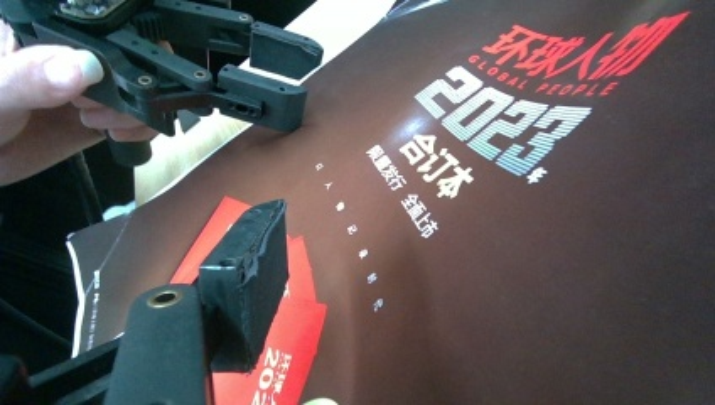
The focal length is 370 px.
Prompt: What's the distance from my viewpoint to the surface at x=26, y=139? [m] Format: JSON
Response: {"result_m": 0.192}

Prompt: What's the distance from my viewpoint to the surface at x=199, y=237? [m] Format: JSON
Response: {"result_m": 0.174}

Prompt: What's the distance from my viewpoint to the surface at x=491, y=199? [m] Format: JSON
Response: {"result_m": 0.112}

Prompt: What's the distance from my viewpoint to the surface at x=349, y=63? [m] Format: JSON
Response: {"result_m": 0.190}

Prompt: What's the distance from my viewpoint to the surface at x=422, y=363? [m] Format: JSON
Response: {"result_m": 0.098}

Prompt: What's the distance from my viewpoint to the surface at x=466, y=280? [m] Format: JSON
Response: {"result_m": 0.103}

